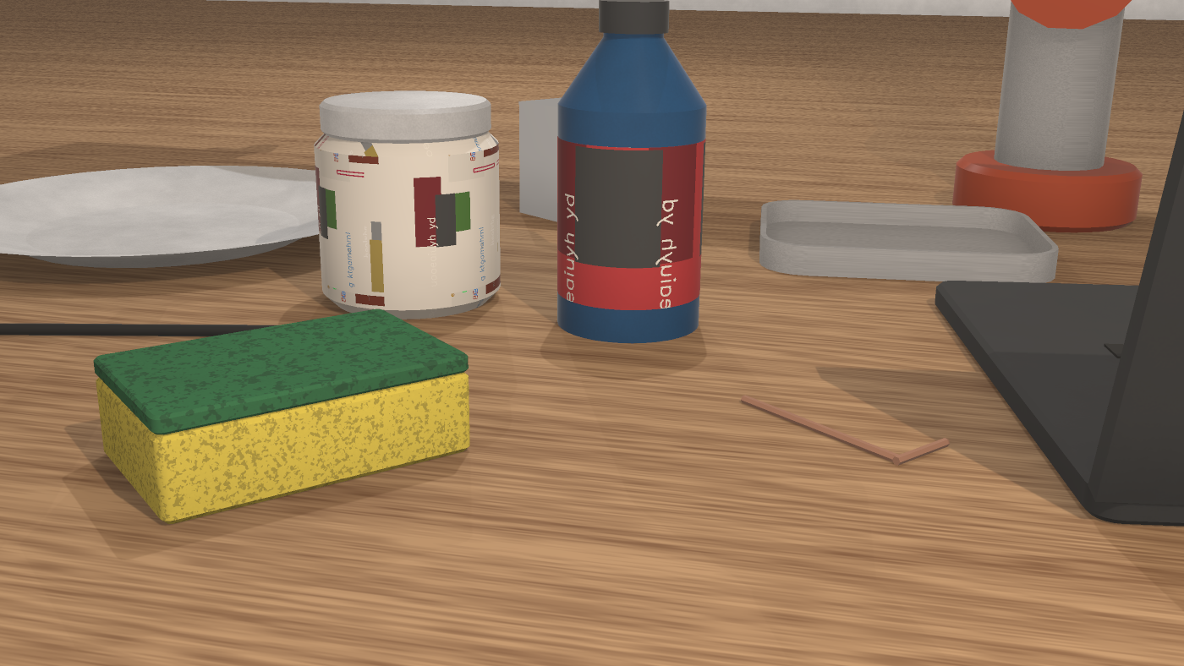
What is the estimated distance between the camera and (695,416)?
1.470ft

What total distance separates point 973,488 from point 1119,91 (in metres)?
1.329

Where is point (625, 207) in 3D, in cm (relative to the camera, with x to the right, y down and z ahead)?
(1.4, -5.3, 51.3)

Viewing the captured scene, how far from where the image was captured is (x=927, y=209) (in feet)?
2.460

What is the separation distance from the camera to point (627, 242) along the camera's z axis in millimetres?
517

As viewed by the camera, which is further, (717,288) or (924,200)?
(924,200)

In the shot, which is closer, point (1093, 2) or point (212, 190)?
point (1093, 2)

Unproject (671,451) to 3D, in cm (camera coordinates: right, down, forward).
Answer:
(2.7, 4.0, 41.6)

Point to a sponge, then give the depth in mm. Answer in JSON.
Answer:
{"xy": [279, 410], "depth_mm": 369}

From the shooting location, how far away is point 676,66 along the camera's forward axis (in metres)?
0.518

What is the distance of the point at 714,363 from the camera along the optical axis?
506mm

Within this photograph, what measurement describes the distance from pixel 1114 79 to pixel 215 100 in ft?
3.163

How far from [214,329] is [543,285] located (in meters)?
0.168

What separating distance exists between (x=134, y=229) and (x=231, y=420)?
1.313 feet

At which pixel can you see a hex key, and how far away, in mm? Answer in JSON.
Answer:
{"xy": [845, 437], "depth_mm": 423}

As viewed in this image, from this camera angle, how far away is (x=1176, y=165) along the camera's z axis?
0.311m

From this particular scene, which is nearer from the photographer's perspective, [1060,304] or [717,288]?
[1060,304]

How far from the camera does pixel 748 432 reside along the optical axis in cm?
43.4

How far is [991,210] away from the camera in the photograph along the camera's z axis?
743 mm
